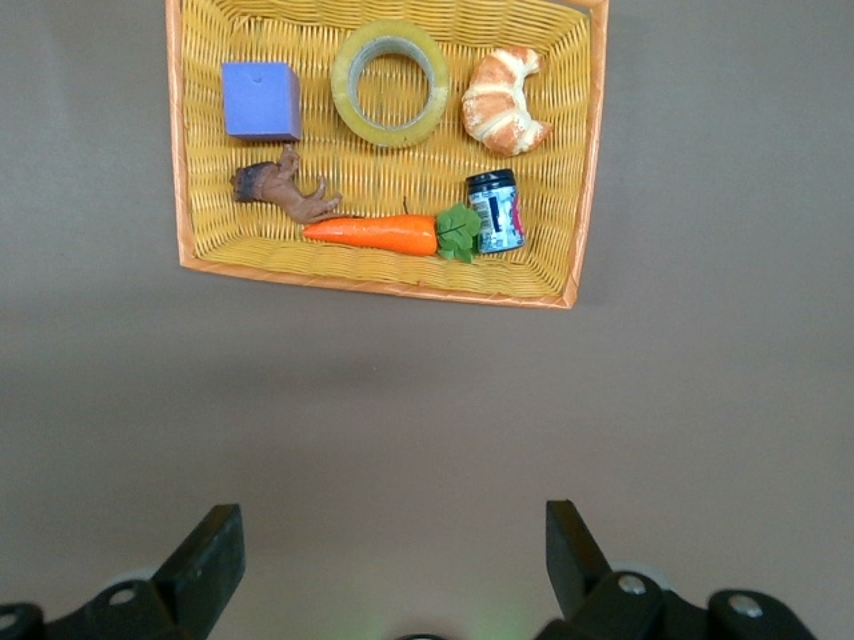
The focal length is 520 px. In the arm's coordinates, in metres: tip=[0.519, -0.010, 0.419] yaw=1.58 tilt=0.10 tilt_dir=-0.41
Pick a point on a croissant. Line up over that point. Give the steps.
Croissant: at (497, 119)
Spot straight below the gripper: (431, 298)
Offset right in the picture ≈ 0.067 m
Offset up in the picture ≈ 0.179 m
Picture right, in the arm's axes = (cos(yaw), sin(yaw)) = (cos(1.58), sin(1.58)) = (-0.009, 1.000)
Picture up, in the arm's axes = (-sin(yaw), cos(yaw)) = (-1.000, -0.009)
Move = offset right * picture right + offset up * picture up = 0.067 * (-0.009, 1.000) + 0.179 * (-1.000, -0.009) = (-0.180, 0.065) m
New position = tip + move = (0.519, -0.010) + (-0.180, 0.065) = (0.339, 0.055) m
Length of the move = sqrt((-0.180)^2 + 0.065^2) = 0.191 m
Lined up before moving (within 0.02 m)? 0.191 >= 0.02, so no
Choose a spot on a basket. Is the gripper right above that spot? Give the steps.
Basket: at (227, 236)
Spot straight below the gripper: (431, 298)
Offset right in the picture ≈ -0.210 m
Offset up in the picture ≈ 0.072 m
Picture right, in the arm's axes = (cos(yaw), sin(yaw)) = (cos(1.58), sin(1.58)) = (-0.009, 1.000)
Picture up, in the arm's axes = (-sin(yaw), cos(yaw)) = (-1.000, -0.009)
Move = offset right * picture right + offset up * picture up = -0.210 * (-0.009, 1.000) + 0.072 * (-1.000, -0.009) = (-0.070, -0.211) m
New position = tip + move = (0.519, -0.010) + (-0.070, -0.211) = (0.449, -0.221) m
Length of the move = sqrt((-0.070)^2 + (-0.211)^2) = 0.222 m
Lined up (within 0.02 m)? 0.222 >= 0.02, so no
